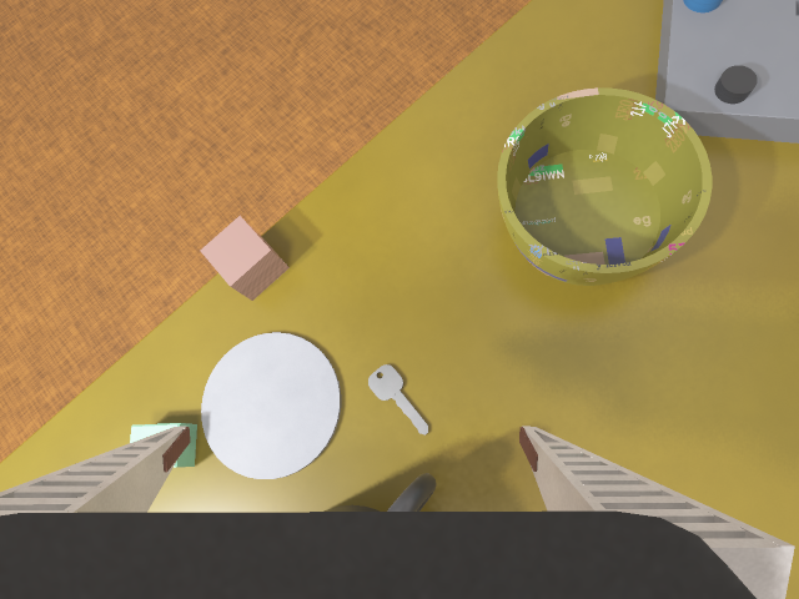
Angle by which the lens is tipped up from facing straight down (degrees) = 18
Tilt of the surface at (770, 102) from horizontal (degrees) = 0
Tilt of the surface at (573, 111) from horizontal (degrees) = 84
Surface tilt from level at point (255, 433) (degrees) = 0
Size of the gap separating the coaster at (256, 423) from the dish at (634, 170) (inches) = 5.3
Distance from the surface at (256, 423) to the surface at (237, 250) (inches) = 4.2
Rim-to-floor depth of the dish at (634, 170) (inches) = 1.8
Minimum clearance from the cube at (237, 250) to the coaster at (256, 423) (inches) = 1.0
